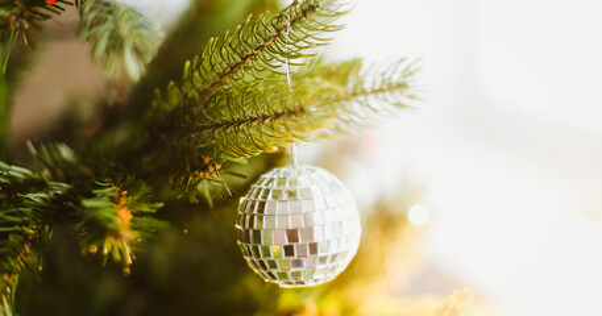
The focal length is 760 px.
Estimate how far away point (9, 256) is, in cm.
26.8
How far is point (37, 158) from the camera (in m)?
0.330
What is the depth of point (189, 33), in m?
0.419
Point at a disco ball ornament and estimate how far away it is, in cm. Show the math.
Location: (298, 227)
Endpoints: (239, 212), (358, 240)
Apparent size = √((358 − 239)² + (240 − 212)²) = 122 px
Real size ≈ 5.1 cm
Depth = focal length × real size / apparent size = 760 × 5.1 / 122 = 31.8 cm
